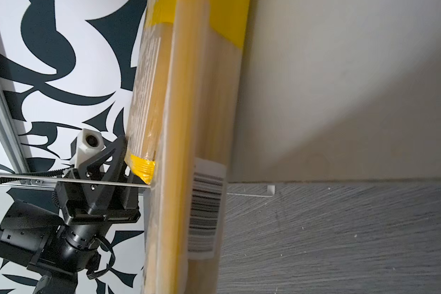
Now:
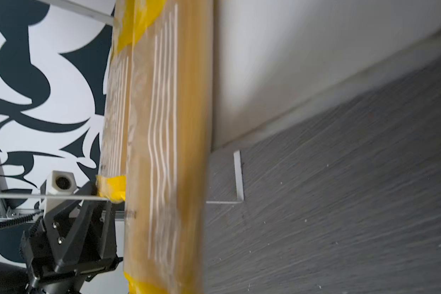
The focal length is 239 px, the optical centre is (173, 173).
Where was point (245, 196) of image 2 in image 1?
[281, 195]
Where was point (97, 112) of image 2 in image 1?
[123, 87]
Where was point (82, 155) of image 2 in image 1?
[105, 129]
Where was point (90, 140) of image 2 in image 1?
[114, 114]
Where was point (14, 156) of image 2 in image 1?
[38, 126]
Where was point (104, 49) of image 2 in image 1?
[134, 17]
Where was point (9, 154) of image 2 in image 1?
[33, 123]
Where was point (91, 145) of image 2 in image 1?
[114, 120]
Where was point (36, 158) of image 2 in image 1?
[60, 129]
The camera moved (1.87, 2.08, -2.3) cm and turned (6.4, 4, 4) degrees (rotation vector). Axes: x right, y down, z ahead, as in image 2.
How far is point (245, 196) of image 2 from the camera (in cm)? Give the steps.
Same point in image 1: (281, 195)
Lens distortion: small
With the camera's turn undone = (281, 195) rotated by (-6.4, -4, -4) degrees = (265, 214)
Parallax in x = 265 − 245 = 20 px
Pixels from centre = 265 − 173 = 92 px
Depth = (focal length × move right − pixels from centre × move ahead) ÷ parallax = (239 × 1.87 − 92 × (-2.3)) ÷ 20 = (446.93 − (-211.6)) ÷ 20 = 658.53 ÷ 20 = 32.9 cm
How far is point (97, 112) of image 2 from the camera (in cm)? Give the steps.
Same point in image 1: (123, 87)
Lens distortion: small, but non-square pixels can throw off triangulation
Depth by eye ≈ 51.2 cm
